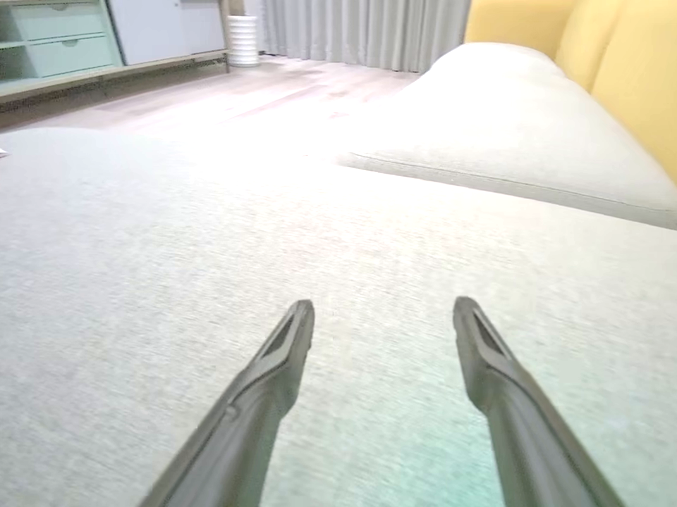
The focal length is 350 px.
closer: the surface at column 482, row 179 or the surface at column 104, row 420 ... surface at column 104, row 420
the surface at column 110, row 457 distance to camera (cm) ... 13
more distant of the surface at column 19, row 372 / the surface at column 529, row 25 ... surface at column 529, row 25
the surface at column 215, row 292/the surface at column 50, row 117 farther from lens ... surface at column 50, row 117
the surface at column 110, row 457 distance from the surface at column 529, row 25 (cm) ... 284
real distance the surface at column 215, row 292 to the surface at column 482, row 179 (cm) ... 42
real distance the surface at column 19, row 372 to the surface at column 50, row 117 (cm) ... 221
